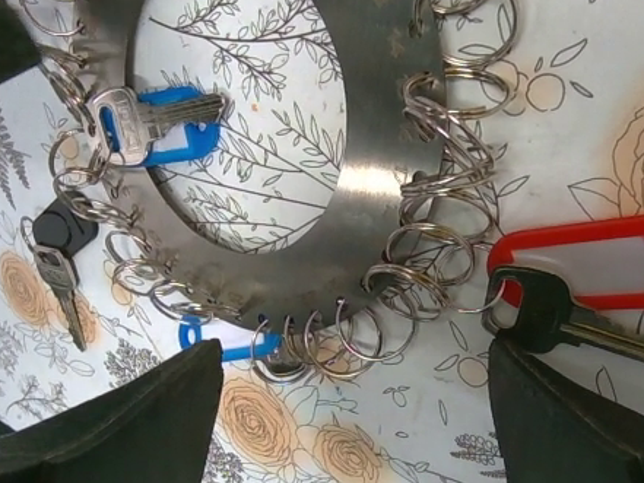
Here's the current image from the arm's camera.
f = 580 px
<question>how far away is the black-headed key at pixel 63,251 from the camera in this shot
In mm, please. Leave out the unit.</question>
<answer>250</answer>
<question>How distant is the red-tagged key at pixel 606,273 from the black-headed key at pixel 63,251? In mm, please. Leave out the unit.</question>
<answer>214</answer>
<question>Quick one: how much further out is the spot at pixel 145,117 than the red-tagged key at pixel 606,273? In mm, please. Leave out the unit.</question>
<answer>61</answer>
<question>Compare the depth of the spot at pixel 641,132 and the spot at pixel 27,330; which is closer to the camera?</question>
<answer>spot at pixel 641,132</answer>
